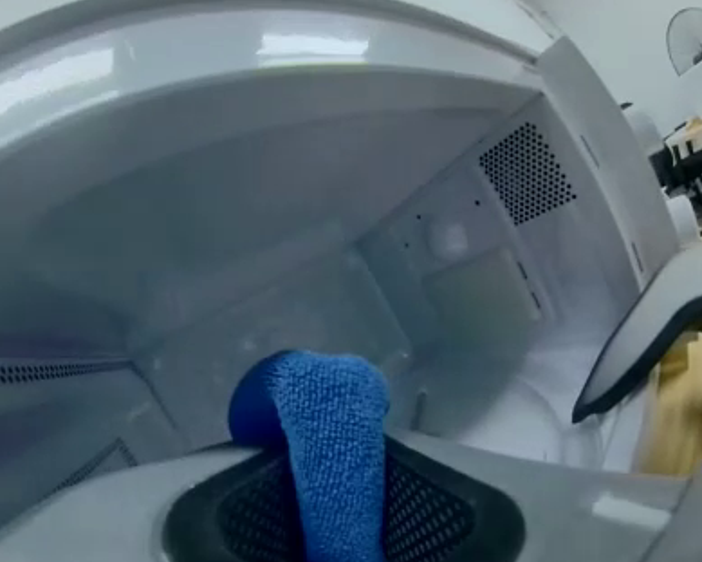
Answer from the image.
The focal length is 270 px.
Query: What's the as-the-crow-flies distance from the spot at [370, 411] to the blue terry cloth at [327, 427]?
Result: 0.013 metres
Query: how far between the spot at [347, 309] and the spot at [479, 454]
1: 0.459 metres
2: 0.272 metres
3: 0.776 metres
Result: 2
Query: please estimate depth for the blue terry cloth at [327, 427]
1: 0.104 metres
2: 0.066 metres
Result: 2
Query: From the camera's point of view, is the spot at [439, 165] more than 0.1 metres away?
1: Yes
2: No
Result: 1
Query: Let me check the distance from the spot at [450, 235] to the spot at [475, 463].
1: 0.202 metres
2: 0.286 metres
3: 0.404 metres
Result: 1
